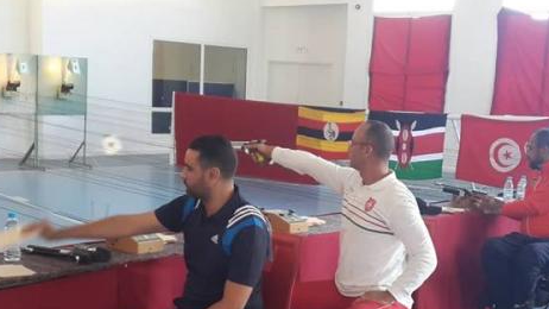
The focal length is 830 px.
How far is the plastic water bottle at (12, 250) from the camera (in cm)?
295.9
